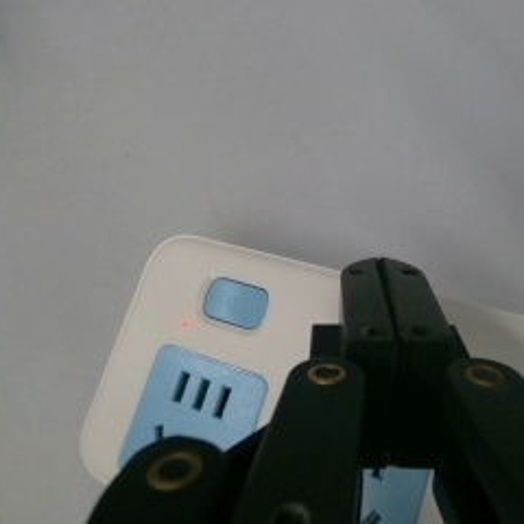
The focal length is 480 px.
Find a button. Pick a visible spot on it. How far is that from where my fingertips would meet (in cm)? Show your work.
Where the fingertips would meet: pixel (366, 289), depth ≈ 11.2 cm
Button: pixel (234, 302), depth ≈ 12.7 cm
Ahead = object depth - fingertip depth = 12.7 - 11.2 = 1.5 cm
Right of the fingertips ≈ -3.4 cm
Down from the fingertips ≈ 0.4 cm
Total distance = sqrt(ahead^2 + right^2 + down^2) = sqrt(1.5^2 + (-3.4)^2 + 0.4^2) = 3.7 cm
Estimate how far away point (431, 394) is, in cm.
7.4
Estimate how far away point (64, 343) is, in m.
0.172
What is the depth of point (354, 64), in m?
0.172
